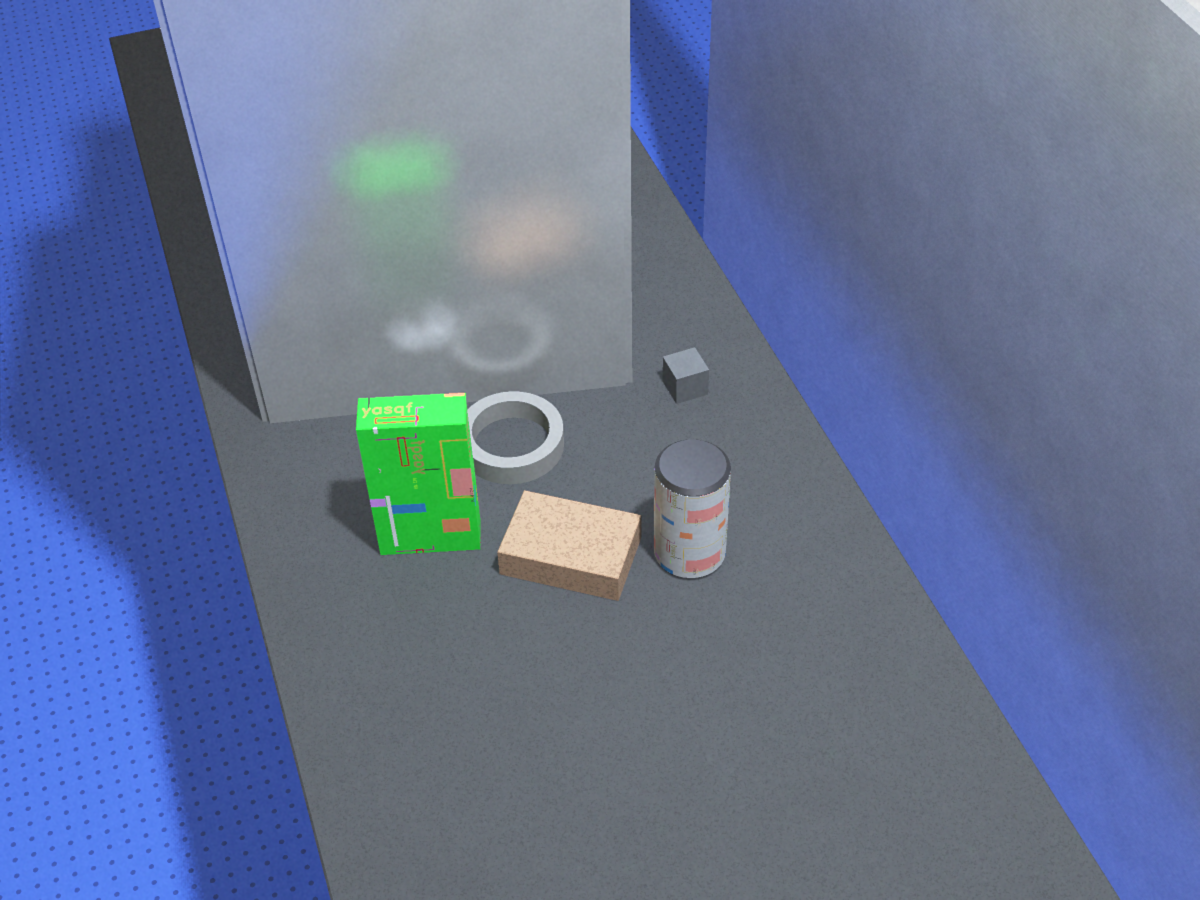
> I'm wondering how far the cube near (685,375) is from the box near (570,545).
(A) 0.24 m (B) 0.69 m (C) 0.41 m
A
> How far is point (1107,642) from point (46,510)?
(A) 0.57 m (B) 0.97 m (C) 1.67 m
C
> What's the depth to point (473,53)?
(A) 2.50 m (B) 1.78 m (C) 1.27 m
C
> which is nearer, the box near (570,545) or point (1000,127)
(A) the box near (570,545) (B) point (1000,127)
A
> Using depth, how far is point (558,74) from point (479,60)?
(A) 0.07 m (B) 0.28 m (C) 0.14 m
A
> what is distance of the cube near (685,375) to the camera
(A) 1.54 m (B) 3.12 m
A
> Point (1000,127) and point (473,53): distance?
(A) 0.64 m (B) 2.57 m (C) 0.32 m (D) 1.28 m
A
